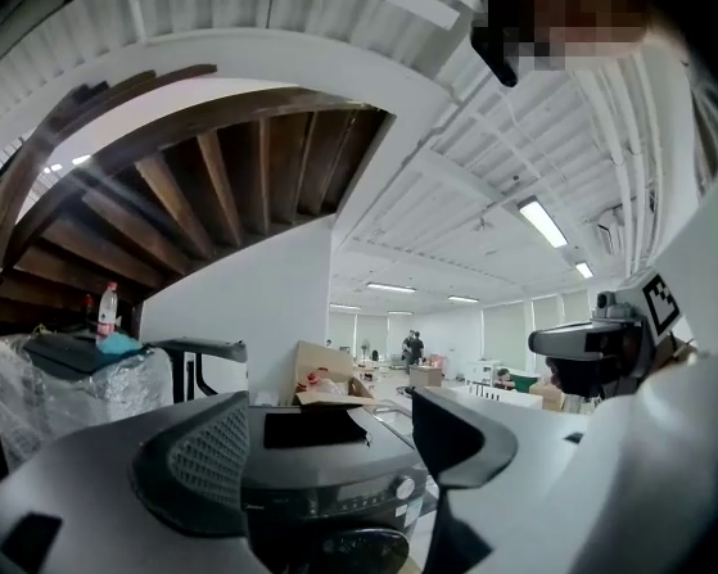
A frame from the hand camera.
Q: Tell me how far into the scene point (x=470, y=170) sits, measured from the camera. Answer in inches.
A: Its depth is about 58.8 inches.
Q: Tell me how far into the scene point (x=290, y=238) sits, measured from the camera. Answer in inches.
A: Its depth is about 71.1 inches.
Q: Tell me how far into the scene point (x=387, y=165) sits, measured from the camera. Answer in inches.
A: Its depth is about 49.1 inches.
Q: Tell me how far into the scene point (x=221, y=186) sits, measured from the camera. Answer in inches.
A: Its depth is about 34.5 inches.
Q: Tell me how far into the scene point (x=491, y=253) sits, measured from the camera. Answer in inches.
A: Its depth is about 115.7 inches.
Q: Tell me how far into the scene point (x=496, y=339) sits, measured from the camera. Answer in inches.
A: Its depth is about 213.2 inches.
